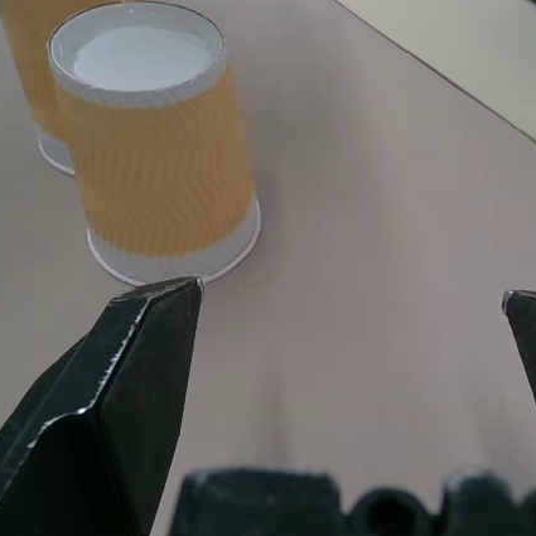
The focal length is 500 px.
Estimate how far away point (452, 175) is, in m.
0.266
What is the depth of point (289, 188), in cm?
24.8
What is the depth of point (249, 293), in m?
0.208
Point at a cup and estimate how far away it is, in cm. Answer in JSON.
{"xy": [140, 68], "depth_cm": 15.8}
